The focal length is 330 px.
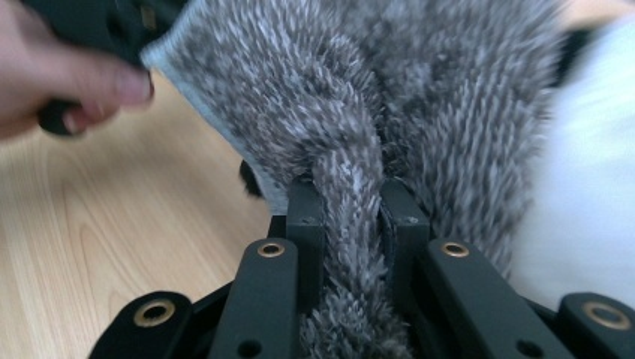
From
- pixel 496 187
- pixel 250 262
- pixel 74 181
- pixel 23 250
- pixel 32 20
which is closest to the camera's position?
pixel 250 262

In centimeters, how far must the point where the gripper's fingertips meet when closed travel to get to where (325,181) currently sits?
2.6

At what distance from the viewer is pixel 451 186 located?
0.09 m

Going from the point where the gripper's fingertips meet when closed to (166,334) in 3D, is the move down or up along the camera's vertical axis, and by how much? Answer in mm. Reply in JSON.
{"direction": "down", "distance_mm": 19}

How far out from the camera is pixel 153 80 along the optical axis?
0.30 m

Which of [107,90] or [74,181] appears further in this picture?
[74,181]

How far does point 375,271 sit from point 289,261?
24 mm

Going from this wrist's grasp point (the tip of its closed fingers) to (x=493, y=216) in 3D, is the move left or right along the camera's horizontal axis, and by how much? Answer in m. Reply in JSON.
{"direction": "right", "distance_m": 0.040}

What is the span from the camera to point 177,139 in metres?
0.25

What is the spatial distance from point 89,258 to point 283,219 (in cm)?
18.3

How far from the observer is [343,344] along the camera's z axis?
77 millimetres

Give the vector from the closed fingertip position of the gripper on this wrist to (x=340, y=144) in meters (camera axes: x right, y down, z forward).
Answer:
(-0.002, -0.016, -0.022)

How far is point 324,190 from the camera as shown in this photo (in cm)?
8.7

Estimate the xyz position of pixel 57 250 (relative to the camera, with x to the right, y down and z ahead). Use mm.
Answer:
(-170, 47, 212)

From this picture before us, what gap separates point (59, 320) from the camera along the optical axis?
0.613 ft

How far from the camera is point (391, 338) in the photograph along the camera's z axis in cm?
7.8

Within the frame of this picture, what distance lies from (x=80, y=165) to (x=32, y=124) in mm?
47

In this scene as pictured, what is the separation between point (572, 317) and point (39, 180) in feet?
1.05

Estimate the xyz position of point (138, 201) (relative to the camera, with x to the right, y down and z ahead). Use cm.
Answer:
(-12.4, 1.5, 22.6)

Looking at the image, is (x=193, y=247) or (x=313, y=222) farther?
(x=193, y=247)

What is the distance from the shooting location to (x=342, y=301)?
7.8 cm

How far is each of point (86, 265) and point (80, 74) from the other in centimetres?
11.7

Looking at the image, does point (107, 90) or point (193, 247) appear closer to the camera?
point (107, 90)

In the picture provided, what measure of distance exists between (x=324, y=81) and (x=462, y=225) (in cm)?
5.6

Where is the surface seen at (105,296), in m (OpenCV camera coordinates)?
(-0.125, 0.070, 0.191)

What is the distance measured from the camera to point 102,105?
0.20m

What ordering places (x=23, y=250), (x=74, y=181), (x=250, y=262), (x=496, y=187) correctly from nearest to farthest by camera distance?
(x=250, y=262)
(x=496, y=187)
(x=23, y=250)
(x=74, y=181)
